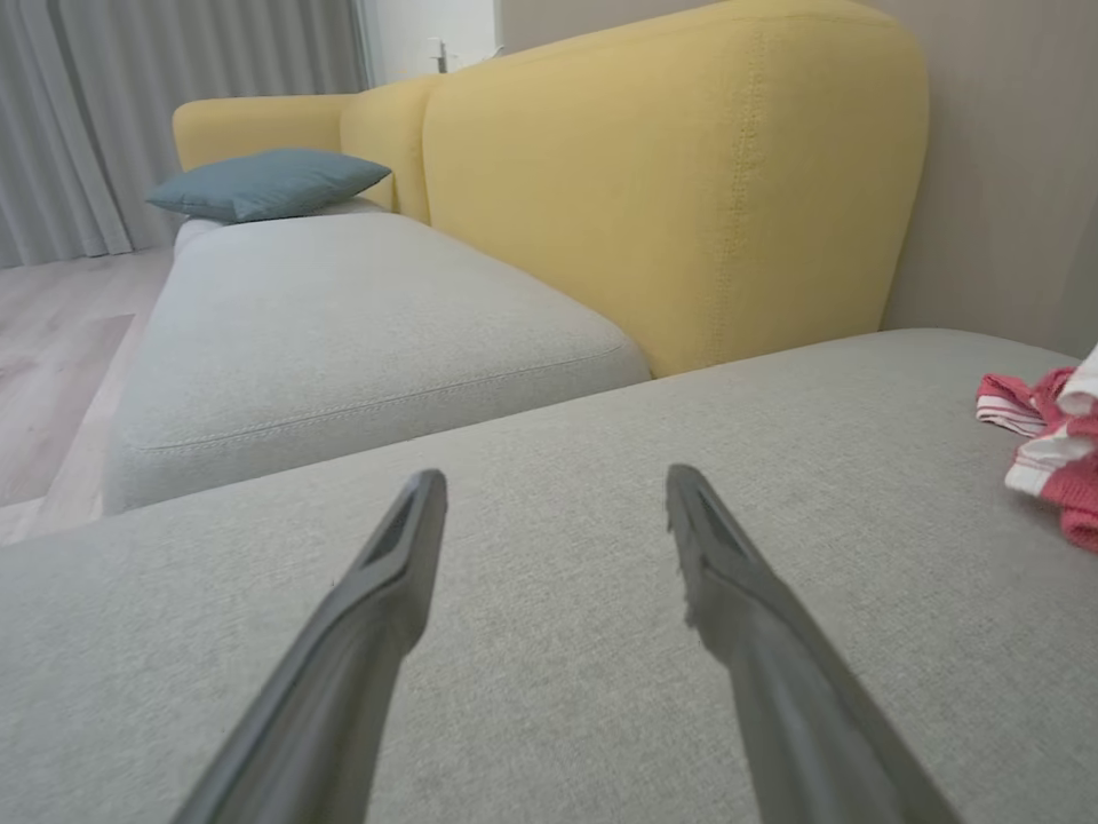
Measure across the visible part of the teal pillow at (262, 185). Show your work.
Physical size ~ 65.6 cm
Edges: (147, 197), (389, 172)
Size in the image = sqrt((389 - 147)**2 + (197 - 172)**2) = 243 px
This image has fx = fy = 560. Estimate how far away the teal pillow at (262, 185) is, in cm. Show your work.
Distance from the camera = focal length * physical size / size in the image = 560 * 65.6 / 243 = 151.2 cm
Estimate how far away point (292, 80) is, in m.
2.94
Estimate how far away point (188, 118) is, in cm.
217.2
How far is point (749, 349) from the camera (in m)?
0.63
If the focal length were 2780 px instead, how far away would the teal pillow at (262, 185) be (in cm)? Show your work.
Distance from the camera = focal length * physical size / size in the image = 2780 * 65.6 / 243 = 750.5 cm
